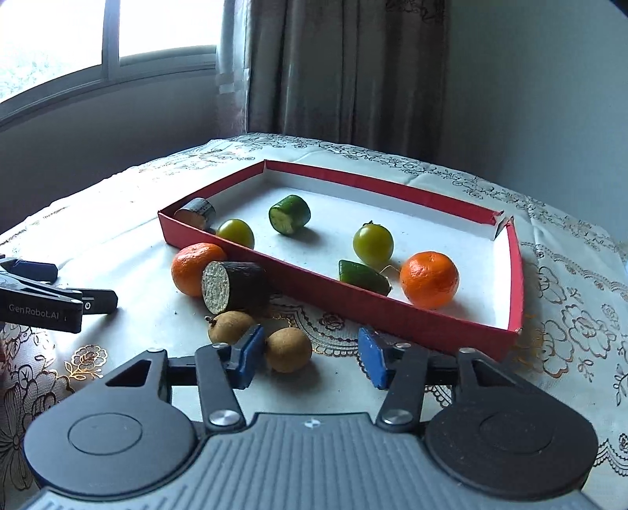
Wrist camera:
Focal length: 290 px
> the dark cut cylinder located at column 236, row 286 vs the point at column 81, row 164, which is further away
Answer in JSON.
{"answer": "point at column 81, row 164"}
> the orange located at column 192, row 267 vs the small brown round fruit located at column 289, row 349, which is further away
Answer in JSON.
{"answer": "orange"}
> the point at column 535, row 137 vs the red tray located at column 393, row 314, which is further away
Answer in JSON.
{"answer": "point at column 535, row 137"}
> the point at column 359, row 125 vs the point at column 209, row 288, which is further away
Answer in JSON.
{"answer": "point at column 359, row 125"}
